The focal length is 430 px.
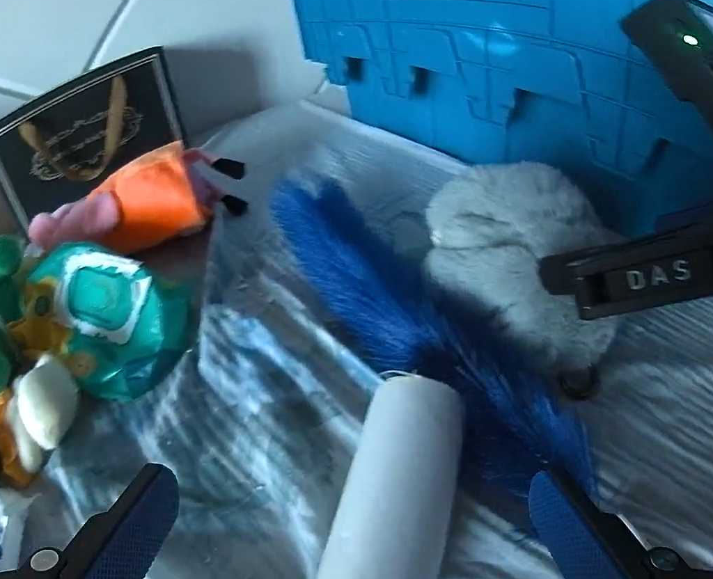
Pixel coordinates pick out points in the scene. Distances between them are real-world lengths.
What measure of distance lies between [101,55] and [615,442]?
0.786 m

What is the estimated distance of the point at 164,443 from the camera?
21.8cm

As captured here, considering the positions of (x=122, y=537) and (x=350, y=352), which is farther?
(x=350, y=352)

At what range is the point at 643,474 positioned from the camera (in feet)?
0.558

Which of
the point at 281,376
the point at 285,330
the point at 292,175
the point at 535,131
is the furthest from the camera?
the point at 292,175

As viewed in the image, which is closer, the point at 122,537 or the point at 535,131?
the point at 122,537

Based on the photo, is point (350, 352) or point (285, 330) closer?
point (350, 352)

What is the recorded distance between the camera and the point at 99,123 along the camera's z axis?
475mm

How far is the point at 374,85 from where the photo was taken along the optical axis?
0.479 metres

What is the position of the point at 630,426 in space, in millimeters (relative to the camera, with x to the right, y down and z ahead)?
(152, 71, 193)

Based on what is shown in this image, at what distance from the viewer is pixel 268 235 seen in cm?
37.5

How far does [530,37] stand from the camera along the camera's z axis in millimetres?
257

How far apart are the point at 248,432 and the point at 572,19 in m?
0.332

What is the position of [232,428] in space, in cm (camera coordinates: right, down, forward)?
(-6.9, 7.6, 22.3)

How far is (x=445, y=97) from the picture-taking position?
39.1 centimetres

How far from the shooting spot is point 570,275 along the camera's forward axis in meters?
0.130

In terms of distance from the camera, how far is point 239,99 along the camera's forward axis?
71.7 cm

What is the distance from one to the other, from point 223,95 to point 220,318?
0.579m

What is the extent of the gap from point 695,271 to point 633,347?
0.158m

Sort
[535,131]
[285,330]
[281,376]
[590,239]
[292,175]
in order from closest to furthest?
1. [590,239]
2. [281,376]
3. [285,330]
4. [535,131]
5. [292,175]

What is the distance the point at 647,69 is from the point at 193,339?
0.350 meters

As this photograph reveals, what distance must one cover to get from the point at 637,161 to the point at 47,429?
41.5 centimetres

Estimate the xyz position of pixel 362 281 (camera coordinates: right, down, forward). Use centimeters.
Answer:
(0.4, -0.5, 26.9)
